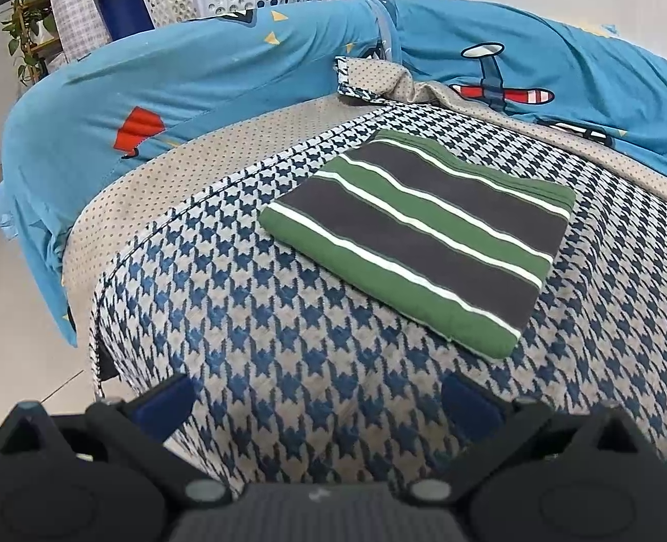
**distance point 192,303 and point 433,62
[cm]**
Approximately 53.5 cm.

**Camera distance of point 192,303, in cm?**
Close to 26.0 cm.

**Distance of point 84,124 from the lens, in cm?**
That's 29.5 cm.

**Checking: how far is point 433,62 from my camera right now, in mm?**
The camera is 547 mm from point 433,62.

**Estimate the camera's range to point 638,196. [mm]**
Its depth is about 353 mm.

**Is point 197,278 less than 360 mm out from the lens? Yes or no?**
Yes.

